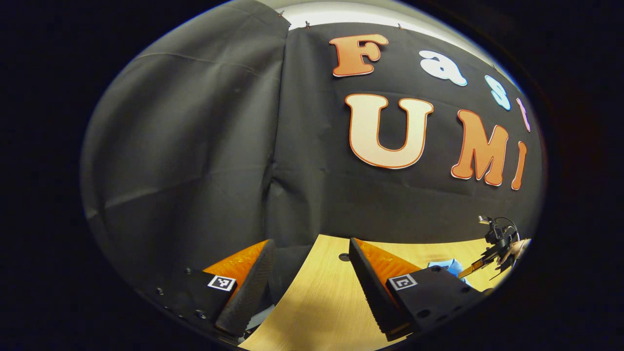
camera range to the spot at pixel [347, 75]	50.8 cm
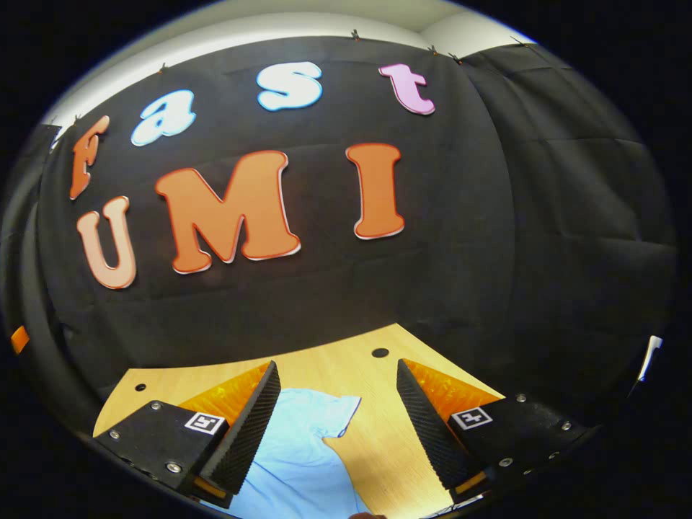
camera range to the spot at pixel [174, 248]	49.9 cm
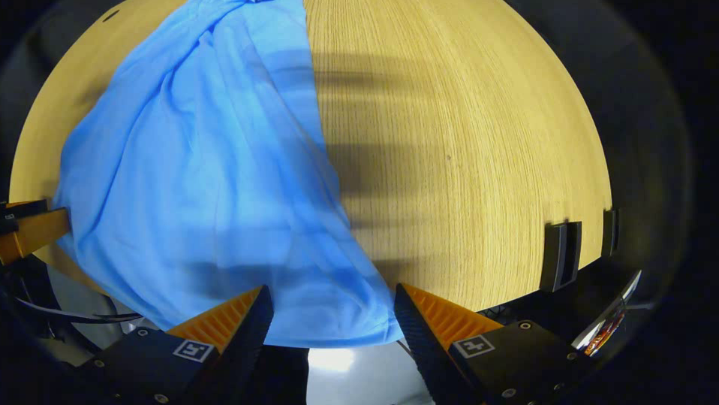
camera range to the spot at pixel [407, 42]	19.2 cm
